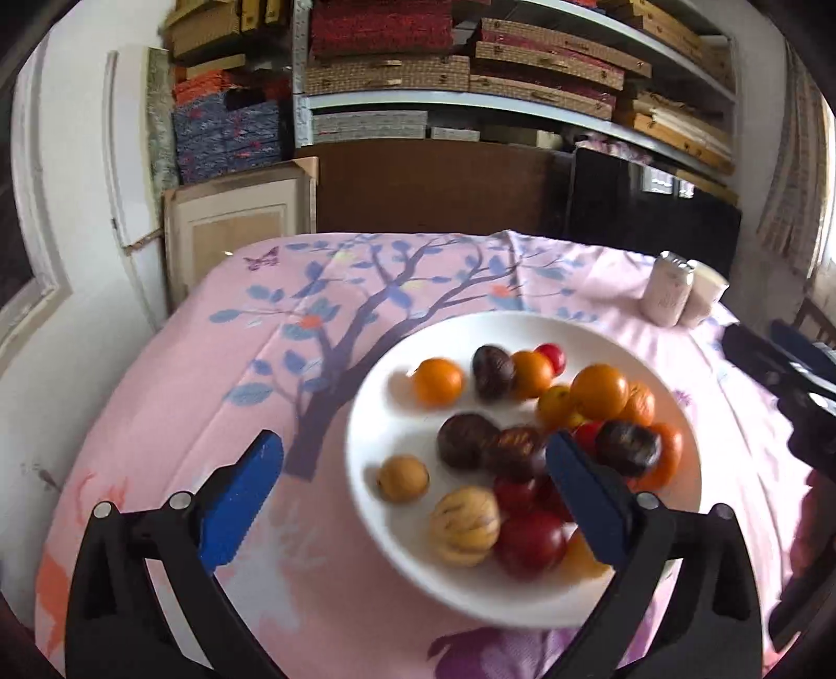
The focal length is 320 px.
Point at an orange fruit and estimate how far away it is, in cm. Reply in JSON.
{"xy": [437, 380], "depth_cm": 22.0}
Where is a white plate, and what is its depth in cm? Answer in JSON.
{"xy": [387, 423], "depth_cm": 21.0}
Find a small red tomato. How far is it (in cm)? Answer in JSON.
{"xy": [529, 548], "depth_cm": 12.0}
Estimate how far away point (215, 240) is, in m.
0.972
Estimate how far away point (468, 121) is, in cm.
94.2
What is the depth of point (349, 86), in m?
0.774
